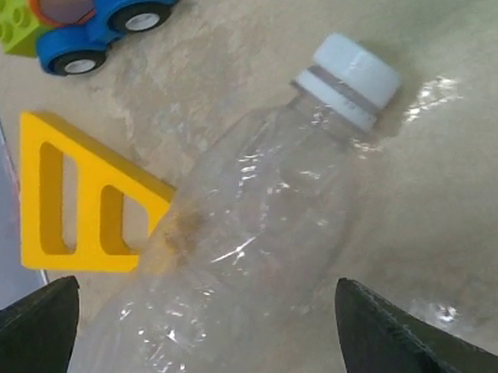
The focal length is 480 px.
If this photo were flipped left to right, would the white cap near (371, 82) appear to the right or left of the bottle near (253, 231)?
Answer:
left
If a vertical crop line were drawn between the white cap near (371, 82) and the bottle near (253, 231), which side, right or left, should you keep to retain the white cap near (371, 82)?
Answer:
right
